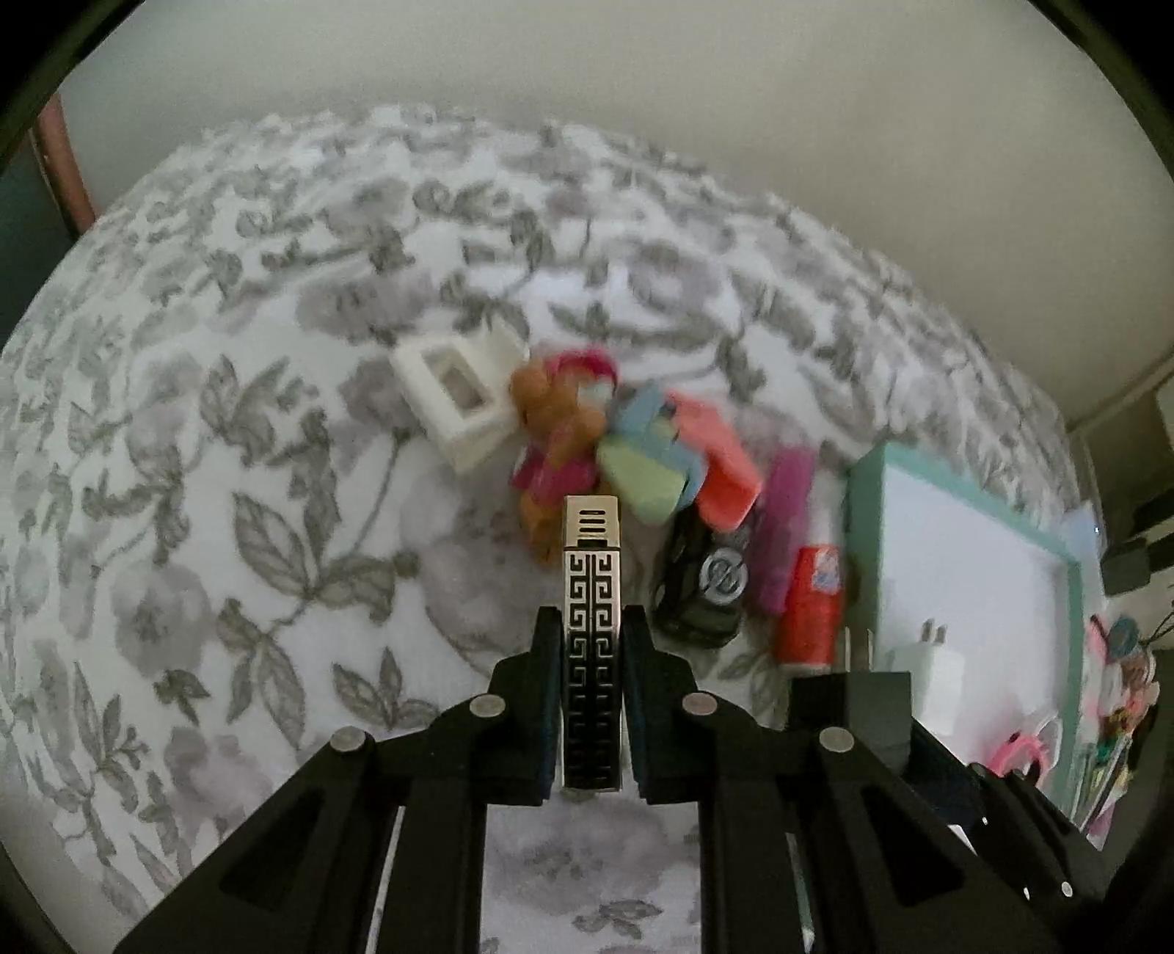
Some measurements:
[request] How far should the jaws open to grab the gold comb-like bar?
[reply] 1.4 centimetres
[request] Depth reading at the black toy car?
[reply] 15.5 centimetres
[request] Straight-line distance, the gold comb-like bar at 593,693 to the black toy car at 703,568?
[reply] 6.6 centimetres
[request] From the camera, how far is the gold comb-like bar?
[reply] 11.0 centimetres
